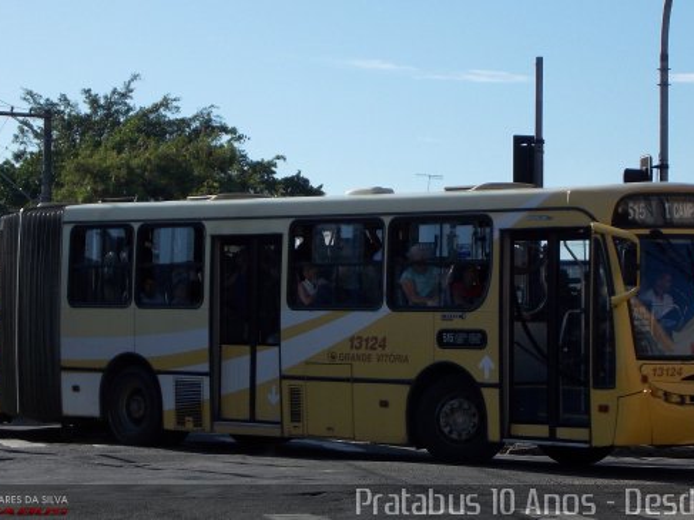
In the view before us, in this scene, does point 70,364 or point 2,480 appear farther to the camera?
point 70,364

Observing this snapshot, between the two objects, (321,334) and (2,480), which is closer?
(2,480)

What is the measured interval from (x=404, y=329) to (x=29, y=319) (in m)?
6.31

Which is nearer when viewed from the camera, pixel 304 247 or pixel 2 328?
pixel 304 247

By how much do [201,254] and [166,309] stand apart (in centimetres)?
86

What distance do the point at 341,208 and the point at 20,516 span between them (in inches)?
258

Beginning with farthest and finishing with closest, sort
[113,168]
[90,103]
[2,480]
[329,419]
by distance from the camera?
[90,103] > [113,168] > [329,419] > [2,480]

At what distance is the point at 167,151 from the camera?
2109 inches

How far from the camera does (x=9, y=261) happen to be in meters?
20.1

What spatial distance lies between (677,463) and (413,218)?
14.5 ft

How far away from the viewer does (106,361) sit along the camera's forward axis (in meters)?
18.4

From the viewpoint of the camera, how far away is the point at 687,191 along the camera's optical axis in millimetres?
14493

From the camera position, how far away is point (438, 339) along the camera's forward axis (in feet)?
50.2

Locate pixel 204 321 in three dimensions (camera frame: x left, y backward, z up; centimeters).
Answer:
(171, -1726, -73)

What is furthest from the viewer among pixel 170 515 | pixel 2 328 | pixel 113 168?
pixel 113 168

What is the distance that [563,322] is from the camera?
1456cm

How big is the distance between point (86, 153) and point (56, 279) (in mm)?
37904

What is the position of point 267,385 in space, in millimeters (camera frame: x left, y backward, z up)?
(926, -16717, -1454)

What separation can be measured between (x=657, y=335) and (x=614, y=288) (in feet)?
2.02

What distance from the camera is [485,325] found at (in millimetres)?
14941

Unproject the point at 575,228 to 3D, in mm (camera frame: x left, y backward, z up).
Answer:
(-2300, -14545, 316)

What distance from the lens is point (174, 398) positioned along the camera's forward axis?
57.7 ft

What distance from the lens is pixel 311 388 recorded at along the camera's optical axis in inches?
642
